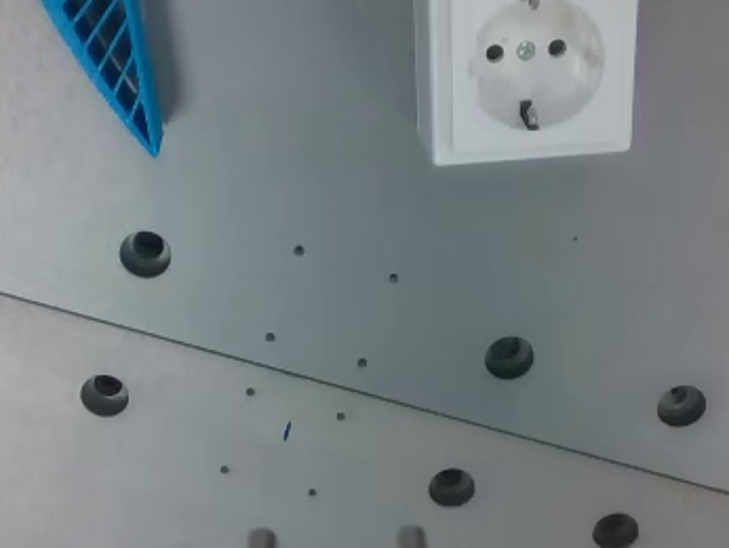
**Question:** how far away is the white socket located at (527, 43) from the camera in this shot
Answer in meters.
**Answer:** Approximately 0.400m.

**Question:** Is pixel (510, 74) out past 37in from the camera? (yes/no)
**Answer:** No.

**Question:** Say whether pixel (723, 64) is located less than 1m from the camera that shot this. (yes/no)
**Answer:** Yes.

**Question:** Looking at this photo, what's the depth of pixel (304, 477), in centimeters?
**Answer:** Maybe 49.9cm.

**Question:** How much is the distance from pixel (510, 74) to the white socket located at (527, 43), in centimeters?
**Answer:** My estimate is 1.1cm.

